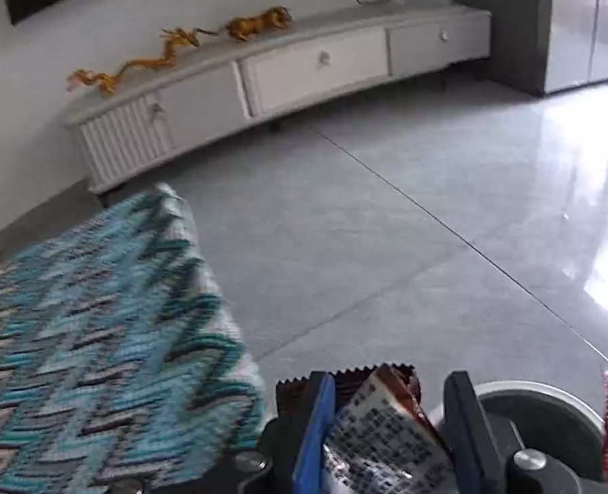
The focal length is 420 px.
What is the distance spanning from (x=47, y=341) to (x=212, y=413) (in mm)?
197

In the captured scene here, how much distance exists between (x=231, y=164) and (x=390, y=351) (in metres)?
0.998

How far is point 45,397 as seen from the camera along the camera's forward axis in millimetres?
267

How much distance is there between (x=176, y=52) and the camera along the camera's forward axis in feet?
4.642

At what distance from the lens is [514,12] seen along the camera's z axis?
1482mm

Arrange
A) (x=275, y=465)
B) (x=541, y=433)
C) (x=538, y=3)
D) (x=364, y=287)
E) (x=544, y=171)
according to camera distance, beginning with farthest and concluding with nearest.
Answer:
(x=538, y=3) → (x=544, y=171) → (x=364, y=287) → (x=541, y=433) → (x=275, y=465)

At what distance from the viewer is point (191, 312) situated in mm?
295

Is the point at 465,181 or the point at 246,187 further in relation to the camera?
the point at 246,187

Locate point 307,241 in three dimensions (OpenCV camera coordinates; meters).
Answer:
(0.009, -0.015, 1.099)

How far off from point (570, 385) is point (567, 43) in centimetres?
160.0

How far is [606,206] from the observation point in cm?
98.4

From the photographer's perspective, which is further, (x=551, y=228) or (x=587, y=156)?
(x=587, y=156)

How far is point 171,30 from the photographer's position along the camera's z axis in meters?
1.393

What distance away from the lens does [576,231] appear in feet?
3.051

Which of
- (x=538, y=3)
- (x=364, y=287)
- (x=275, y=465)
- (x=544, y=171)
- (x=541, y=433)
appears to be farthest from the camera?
(x=538, y=3)

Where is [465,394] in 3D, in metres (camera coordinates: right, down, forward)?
(0.040, 0.038, 0.095)

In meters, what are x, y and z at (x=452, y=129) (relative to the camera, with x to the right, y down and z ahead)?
(0.545, -0.452, 1.455)

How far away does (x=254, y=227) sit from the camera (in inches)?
46.80

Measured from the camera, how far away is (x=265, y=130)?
5.579 ft

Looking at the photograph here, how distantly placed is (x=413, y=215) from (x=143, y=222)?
2.734 feet

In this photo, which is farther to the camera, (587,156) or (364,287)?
(587,156)

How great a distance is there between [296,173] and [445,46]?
936mm

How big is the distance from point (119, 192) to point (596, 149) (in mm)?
1801
